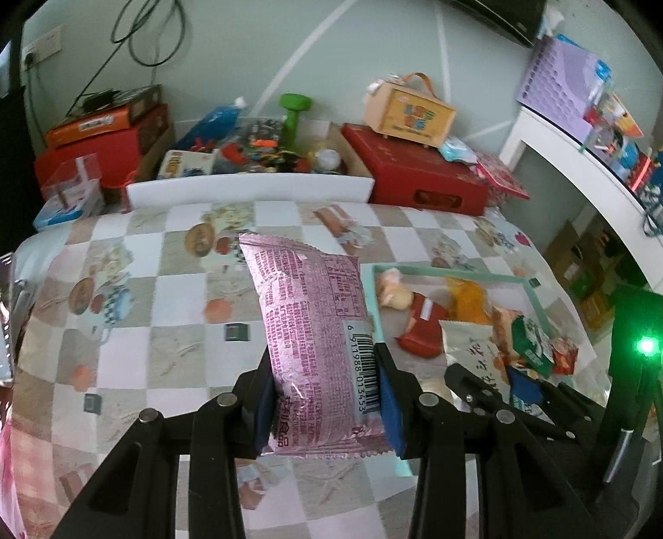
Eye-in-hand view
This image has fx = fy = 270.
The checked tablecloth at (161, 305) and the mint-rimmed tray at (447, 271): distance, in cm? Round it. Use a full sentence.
A string stretched from the checked tablecloth at (161, 305) to the mint-rimmed tray at (447, 271) would measure 35 centimeters.
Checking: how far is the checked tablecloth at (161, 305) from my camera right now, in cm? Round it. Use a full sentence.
The checked tablecloth at (161, 305) lies at roughly 24 centimeters from the camera.
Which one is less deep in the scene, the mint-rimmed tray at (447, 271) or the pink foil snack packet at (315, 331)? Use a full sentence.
Of the pink foil snack packet at (315, 331) and the mint-rimmed tray at (447, 271), the one nearer the lens is the pink foil snack packet.
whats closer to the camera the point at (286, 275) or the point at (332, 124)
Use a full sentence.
In the depth comparison of the point at (286, 275) and the point at (332, 124), the closer one is the point at (286, 275).
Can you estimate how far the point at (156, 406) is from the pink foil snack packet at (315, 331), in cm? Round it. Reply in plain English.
Straight-line distance, the pink foil snack packet at (315, 331) to the point at (156, 406): 20 centimeters.
